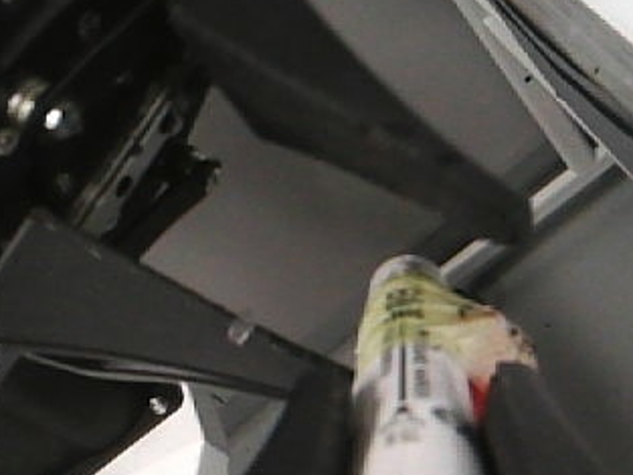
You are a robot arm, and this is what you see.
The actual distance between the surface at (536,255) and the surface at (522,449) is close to 136.4cm.
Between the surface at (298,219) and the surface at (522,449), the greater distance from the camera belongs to the surface at (298,219).
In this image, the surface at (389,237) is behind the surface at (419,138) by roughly 122.1cm.
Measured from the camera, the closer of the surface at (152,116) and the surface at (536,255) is the surface at (152,116).
